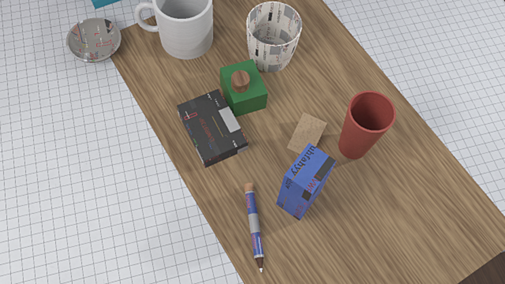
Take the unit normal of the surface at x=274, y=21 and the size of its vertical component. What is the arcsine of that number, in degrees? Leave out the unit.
6
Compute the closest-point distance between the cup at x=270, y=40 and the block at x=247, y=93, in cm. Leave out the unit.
1.0
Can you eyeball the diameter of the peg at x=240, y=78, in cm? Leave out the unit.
2.8
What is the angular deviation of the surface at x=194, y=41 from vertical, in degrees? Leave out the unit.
1
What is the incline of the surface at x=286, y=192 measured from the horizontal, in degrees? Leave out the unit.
90
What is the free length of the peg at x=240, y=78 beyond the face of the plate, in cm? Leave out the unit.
2.0
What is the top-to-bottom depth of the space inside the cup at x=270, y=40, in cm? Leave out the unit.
7.7
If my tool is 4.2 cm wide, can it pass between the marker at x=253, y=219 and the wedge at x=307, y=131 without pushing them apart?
yes
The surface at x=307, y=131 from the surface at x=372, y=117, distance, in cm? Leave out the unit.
10.1
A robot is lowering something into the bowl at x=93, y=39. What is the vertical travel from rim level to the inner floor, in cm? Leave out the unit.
2.7
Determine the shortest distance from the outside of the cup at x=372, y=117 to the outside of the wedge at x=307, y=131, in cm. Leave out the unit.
2.5
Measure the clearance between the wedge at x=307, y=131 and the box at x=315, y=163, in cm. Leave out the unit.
3.5
